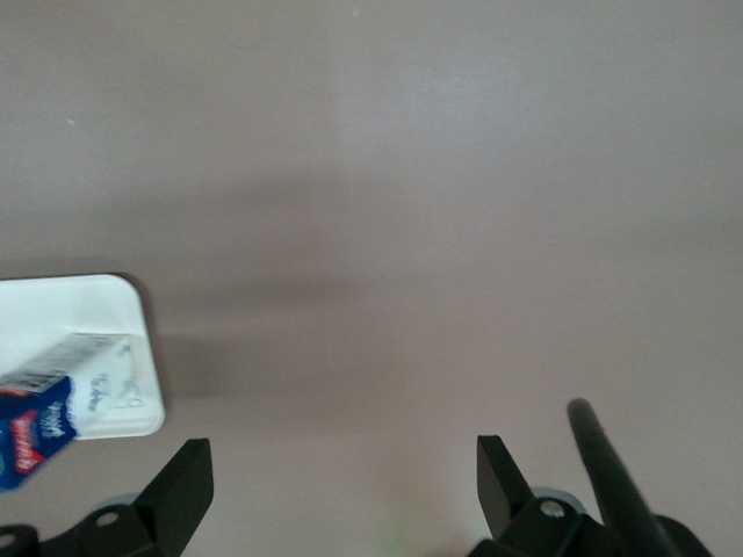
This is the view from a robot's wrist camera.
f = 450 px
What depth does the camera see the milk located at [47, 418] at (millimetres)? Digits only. 420
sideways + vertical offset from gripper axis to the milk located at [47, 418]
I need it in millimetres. 296 left, then 100 down
